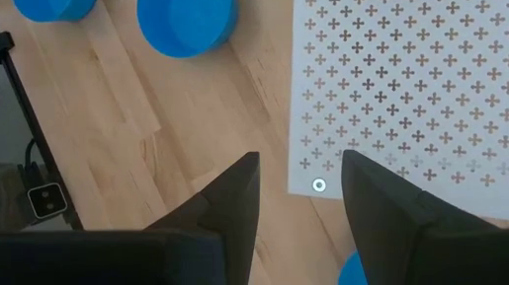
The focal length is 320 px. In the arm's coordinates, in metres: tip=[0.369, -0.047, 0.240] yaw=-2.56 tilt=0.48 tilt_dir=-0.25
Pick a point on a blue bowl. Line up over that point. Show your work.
Blue bowl: at (187, 2)
Going straight down, the gripper lands at: (342, 135)
Offset right in the image ≈ -0.203 m
Offset up in the image ≈ 0.148 m
Image right, in the arm's axes = (cos(yaw), sin(yaw)) = (cos(-2.56), sin(-2.56)) = (-0.836, -0.549)
Image up, in the arm's axes = (-sin(yaw), cos(yaw)) = (0.549, -0.836)
Move = offset right · image right + offset up · image up = -0.203 · (-0.836, -0.549) + 0.148 · (0.549, -0.836) = (0.251, -0.012) m
Target = tip + move = (0.369, -0.047) + (0.251, -0.012) = (0.620, -0.059) m
Length of the move = √(0.251² + (-0.012)²) = 0.251 m
Lined up already (within 0.02 m)? 0.251 ≥ 0.02, so no
